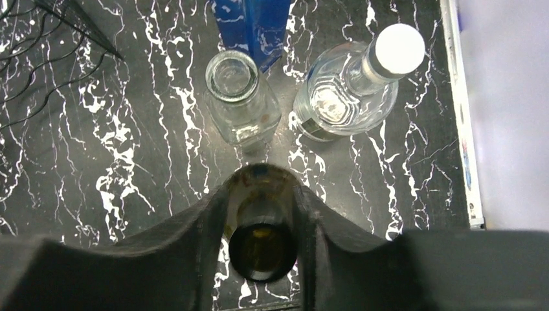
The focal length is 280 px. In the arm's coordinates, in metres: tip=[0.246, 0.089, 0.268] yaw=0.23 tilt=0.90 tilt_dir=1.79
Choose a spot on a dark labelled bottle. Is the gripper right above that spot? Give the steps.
Dark labelled bottle: at (344, 103)
Going straight down, the gripper lands at: (265, 175)
Offset right in the image ~ 0.074 m
Offset up in the image ~ 0.070 m
Image right, in the arm's axes = (cos(yaw), sin(yaw)) = (cos(0.23), sin(0.23)) = (0.974, 0.228)
Image up, in the arm's axes = (-sin(yaw), cos(yaw)) = (-0.228, 0.974)
Move = offset right * image right + offset up * image up = 0.074 * (0.974, 0.228) + 0.070 * (-0.228, 0.974) = (0.056, 0.085) m
New position = tip + move = (0.246, 0.089) + (0.056, 0.085) = (0.302, 0.174) m
Length of the move = sqrt(0.056**2 + 0.085**2) = 0.102 m
Lined up (within 0.02 m)? 0.102 >= 0.02, so no
